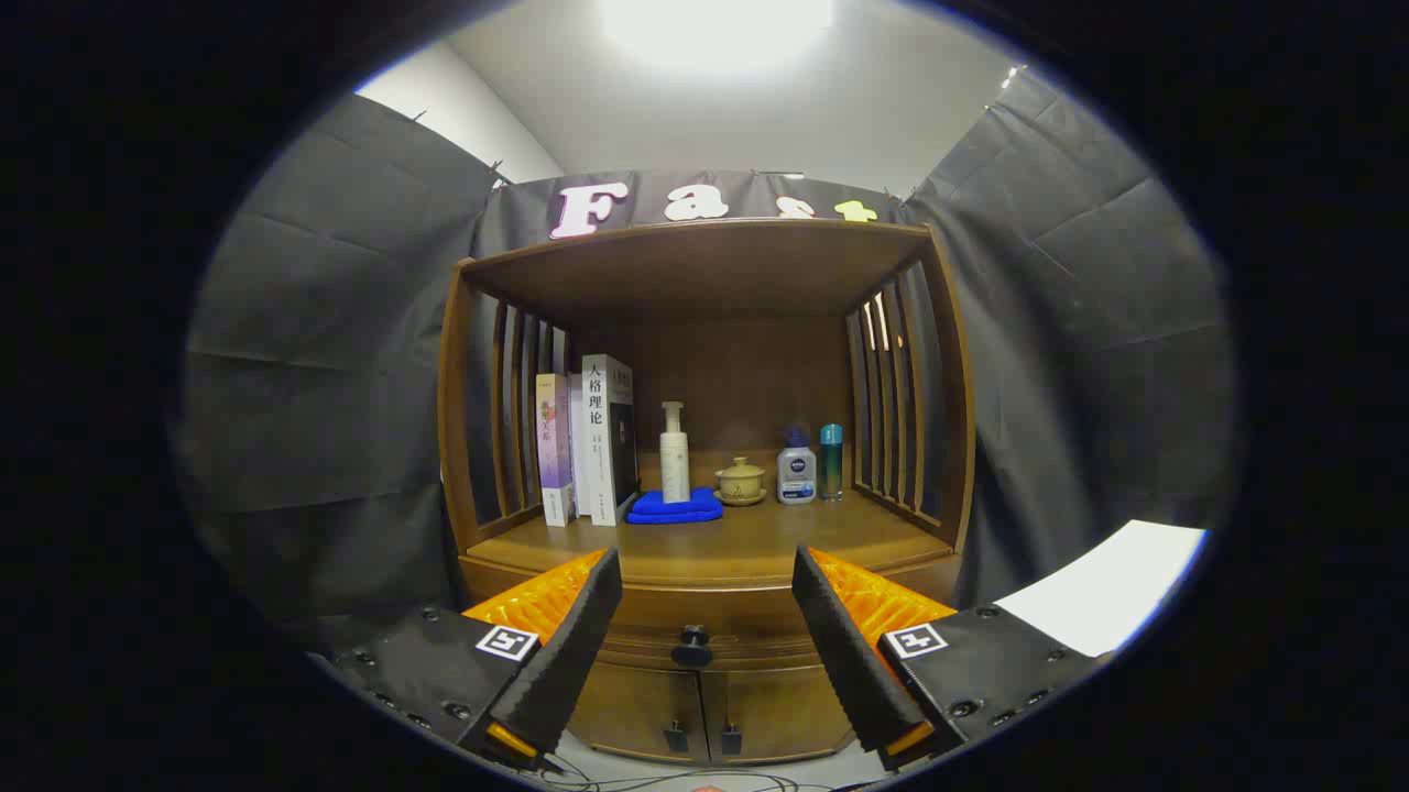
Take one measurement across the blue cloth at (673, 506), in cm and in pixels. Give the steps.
Physical size ≈ 12.3 cm
Endpoints: (632, 509), (720, 503)
Apparent size = sqrt((720 - 632)^2 + (509 - 503)^2) = 88 px
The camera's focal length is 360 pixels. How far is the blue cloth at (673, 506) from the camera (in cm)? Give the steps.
Depth = focal length * physical size / apparent size = 360 * 12.3 / 88 = 50.3 cm
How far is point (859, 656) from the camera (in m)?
0.064
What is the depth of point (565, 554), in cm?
34.3
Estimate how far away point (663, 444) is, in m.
0.546
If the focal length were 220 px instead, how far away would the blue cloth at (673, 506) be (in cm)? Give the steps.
Depth = focal length * physical size / apparent size = 220 * 12.3 / 88 = 30.8 cm
